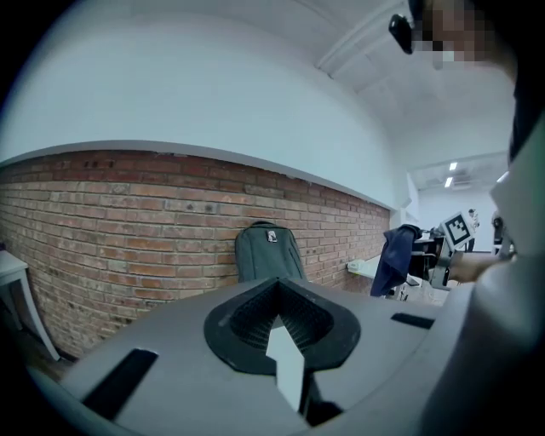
Prompt: Which object has the greater depth, the surface at x=204, y=313 or the surface at x=320, y=263?
Response: surface at x=320, y=263

Prompt: Which object has the greater depth, the surface at x=265, y=127 or the surface at x=384, y=210?
Response: surface at x=384, y=210

Prompt: Which object has the greater depth, the surface at x=200, y=170 or the surface at x=364, y=117?
Response: surface at x=364, y=117

Prompt: How far back from the lens is the surface at x=178, y=157 in inches?
Response: 19.2

Prompt: The surface at x=204, y=313 is how far from the surface at x=320, y=263 in inches?
Response: 36.7

